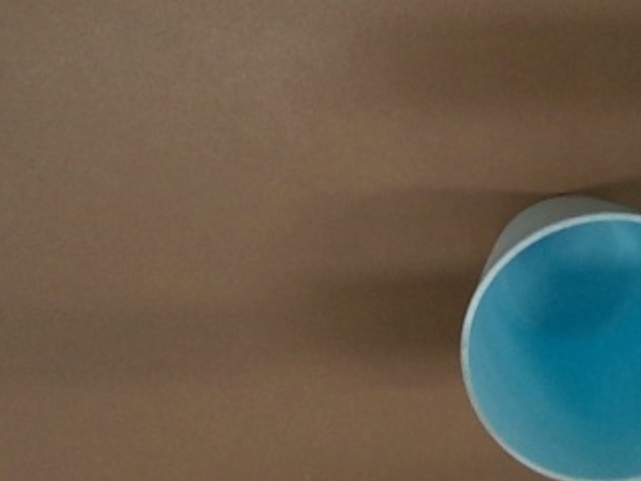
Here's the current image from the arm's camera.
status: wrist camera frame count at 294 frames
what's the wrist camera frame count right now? the wrist camera frame count is at 294 frames.
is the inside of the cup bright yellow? no, the inside of the cup is blue.
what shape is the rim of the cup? round, like a circle
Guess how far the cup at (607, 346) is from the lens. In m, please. 0.267
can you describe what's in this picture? a cup with a white rim and a blue inside sits at the right side, partly cut off by the edge of the photo. the rest is a plain brown surface with some soft shadows across it.
